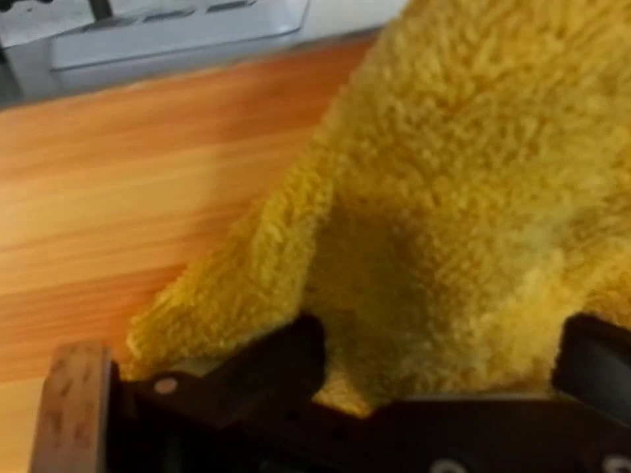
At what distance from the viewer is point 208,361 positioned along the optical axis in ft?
0.365

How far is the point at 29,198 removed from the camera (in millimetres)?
121

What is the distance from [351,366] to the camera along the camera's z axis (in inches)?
5.04

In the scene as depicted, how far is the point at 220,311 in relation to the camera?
0.112 m

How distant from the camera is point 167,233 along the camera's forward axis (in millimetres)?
125

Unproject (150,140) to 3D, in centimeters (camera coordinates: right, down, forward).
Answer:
(-3.8, -2.2, 11.3)

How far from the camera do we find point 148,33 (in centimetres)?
20.7

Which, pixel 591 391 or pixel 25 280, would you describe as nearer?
pixel 591 391

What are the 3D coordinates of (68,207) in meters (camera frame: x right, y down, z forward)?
(-0.061, -0.007, 0.122)

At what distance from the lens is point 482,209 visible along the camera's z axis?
9.9 cm

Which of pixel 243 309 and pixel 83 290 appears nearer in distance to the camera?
pixel 243 309

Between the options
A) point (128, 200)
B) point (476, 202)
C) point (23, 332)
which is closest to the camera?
point (476, 202)

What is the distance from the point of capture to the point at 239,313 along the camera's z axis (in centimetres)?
11.1

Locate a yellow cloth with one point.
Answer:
(513, 144)

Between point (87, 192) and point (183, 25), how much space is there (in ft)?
0.376

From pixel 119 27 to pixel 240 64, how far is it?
0.136 m

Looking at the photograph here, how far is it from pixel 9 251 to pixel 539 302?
5.29 inches

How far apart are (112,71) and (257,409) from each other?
17.3cm
